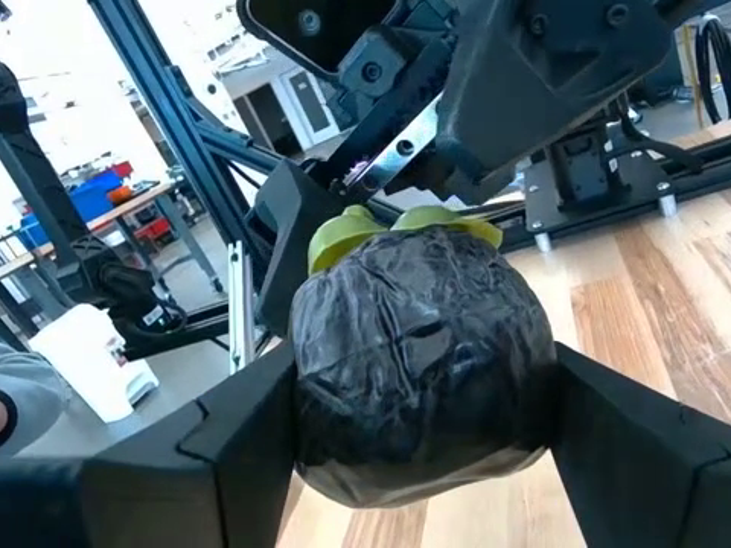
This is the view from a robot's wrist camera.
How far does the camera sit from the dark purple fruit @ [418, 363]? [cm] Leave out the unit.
7.7
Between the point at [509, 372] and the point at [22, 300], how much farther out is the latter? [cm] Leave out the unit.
300.5
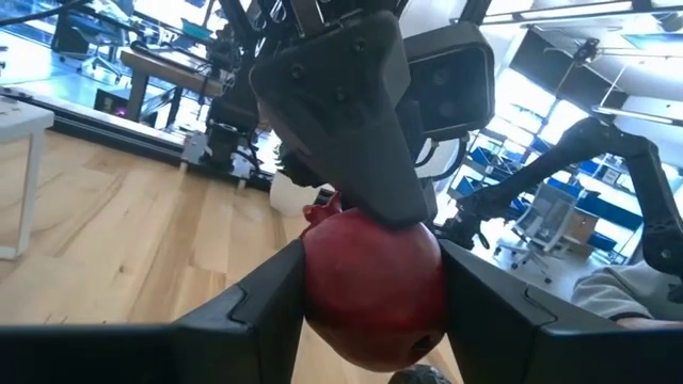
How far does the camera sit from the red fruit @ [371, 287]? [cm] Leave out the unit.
8.9
